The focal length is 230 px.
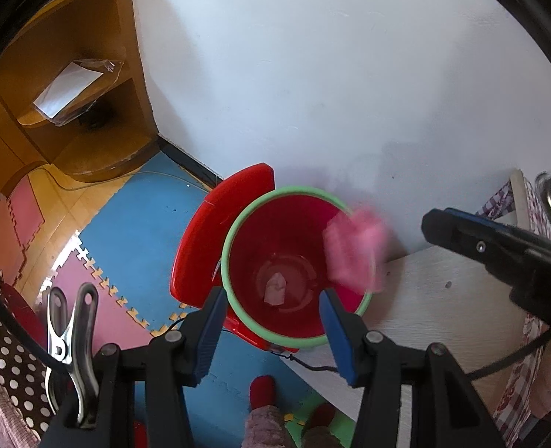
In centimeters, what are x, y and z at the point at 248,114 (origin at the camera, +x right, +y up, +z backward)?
(-5.6, 23.3, -43.8)

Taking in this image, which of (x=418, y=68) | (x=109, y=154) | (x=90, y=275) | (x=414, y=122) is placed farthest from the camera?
(x=109, y=154)

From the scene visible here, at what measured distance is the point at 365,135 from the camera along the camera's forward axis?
32.3 centimetres

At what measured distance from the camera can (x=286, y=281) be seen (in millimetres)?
534

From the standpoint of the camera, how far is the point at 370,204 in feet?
1.438

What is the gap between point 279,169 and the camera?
53.1 centimetres

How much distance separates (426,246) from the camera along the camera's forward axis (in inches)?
16.17

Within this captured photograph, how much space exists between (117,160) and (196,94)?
495 mm

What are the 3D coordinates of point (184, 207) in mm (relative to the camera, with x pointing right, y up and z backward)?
(-343, 65, -812)

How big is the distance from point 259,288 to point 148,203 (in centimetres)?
58.0

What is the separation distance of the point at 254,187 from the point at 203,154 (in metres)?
0.405

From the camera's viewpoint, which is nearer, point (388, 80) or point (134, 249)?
point (388, 80)

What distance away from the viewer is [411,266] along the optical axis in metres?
0.394

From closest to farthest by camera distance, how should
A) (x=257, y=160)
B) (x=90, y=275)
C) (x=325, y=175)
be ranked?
(x=325, y=175)
(x=257, y=160)
(x=90, y=275)

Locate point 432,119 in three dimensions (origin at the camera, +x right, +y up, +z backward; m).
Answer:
(0.213, 0.144, -0.228)

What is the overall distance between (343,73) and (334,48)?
0.131 ft

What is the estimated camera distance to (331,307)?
9.7 centimetres

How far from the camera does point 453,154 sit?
0.241 metres

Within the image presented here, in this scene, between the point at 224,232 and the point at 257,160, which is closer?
the point at 224,232

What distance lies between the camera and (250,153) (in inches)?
21.52

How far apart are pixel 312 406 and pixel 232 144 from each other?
949 mm

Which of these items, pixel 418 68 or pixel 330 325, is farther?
pixel 418 68

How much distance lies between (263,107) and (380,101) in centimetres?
22.7
